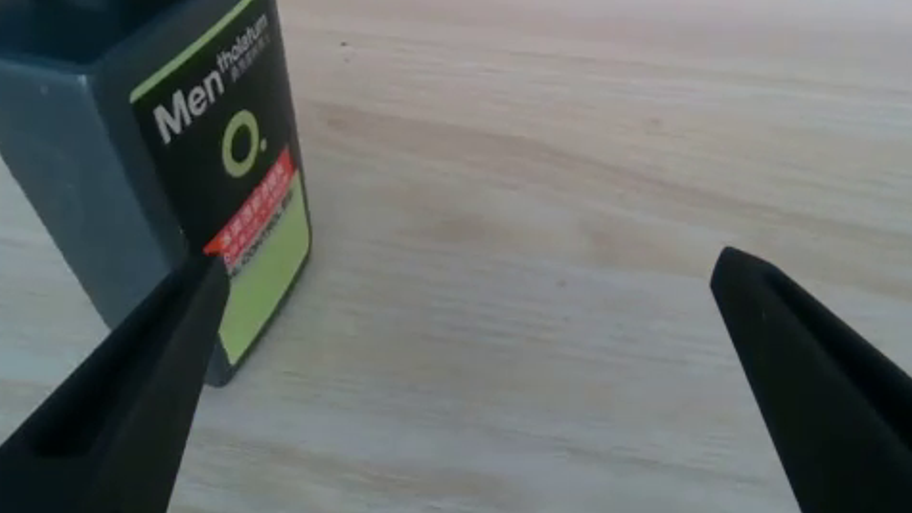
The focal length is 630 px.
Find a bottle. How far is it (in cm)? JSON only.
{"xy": [117, 58], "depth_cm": 10.3}
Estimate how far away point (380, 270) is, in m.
0.209
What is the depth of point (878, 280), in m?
0.213
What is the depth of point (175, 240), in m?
0.131
